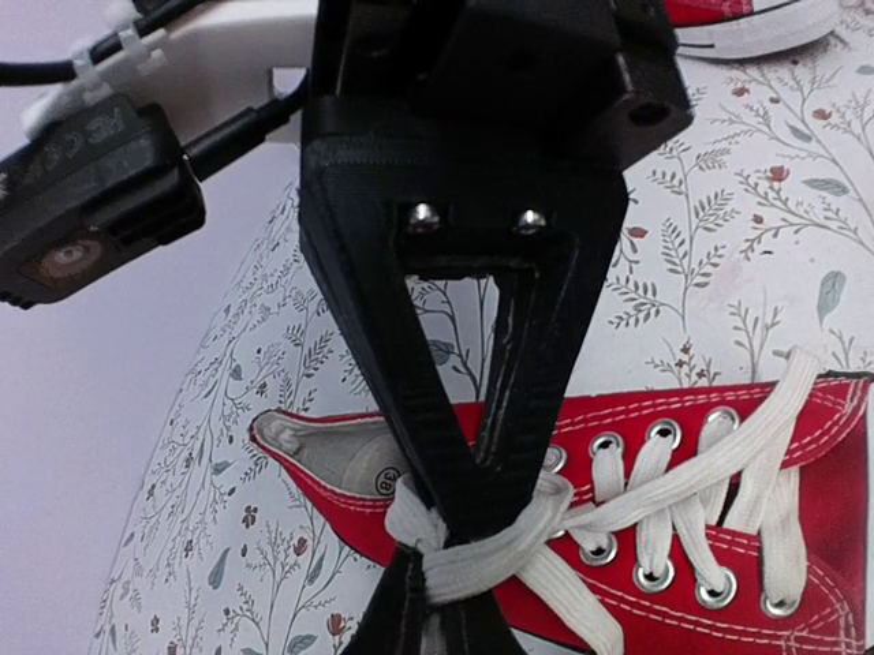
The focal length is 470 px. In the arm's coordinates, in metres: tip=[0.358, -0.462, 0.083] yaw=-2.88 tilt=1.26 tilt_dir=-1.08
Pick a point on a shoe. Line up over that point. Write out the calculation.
Shoe: at (714, 27)
Spot straight below the gripper: (502, 577)
Error right in the picture ≈ 0.185 m
Error up in the picture ≈ 0.259 m
Picture right, in the arm's axes = (cos(yaw), sin(yaw)) = (cos(-2.88), sin(-2.88)) = (-0.966, -0.259)
Picture up, in the arm's axes = (-sin(yaw), cos(yaw)) = (0.259, -0.966)
Move = error right × picture right + error up × picture up = 0.185 × (-0.966, -0.259) + 0.259 × (0.259, -0.966) = (-0.112, -0.298) m
Target = tip + move = (0.358, -0.462) + (-0.112, -0.298) = (0.246, -0.760) m
Length of the move = √((-0.112)² + (-0.298)²) = 0.318 m
Lined up already (within 0.02 m)? 0.318 ≥ 0.02, so no
